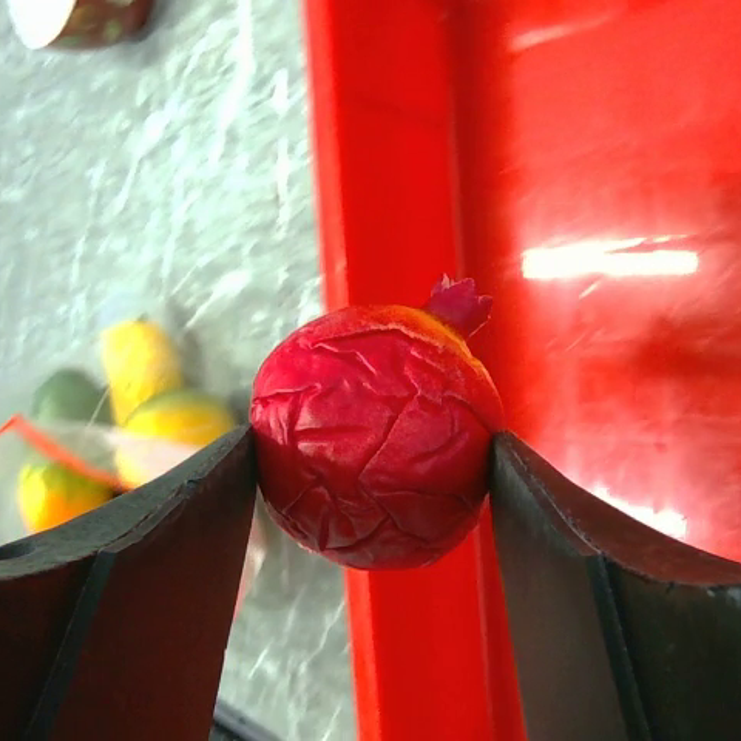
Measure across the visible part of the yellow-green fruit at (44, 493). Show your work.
Real size ≈ 4.6 cm
Endpoints: (19, 503), (86, 477)
Size in the image = √((86 − 19)² + (503 − 477)²) = 72 px
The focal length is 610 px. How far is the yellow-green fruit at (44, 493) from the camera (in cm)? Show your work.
Distance = focal length × real size ÷ size in the image = 610 × 4.6 ÷ 72 = 39.0 cm
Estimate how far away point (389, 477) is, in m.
0.125
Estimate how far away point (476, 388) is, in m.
0.136
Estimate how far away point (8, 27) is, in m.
0.583
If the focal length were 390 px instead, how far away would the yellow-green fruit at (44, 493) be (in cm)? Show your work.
Distance = focal length × real size ÷ size in the image = 390 × 4.6 ÷ 72 = 24.9 cm
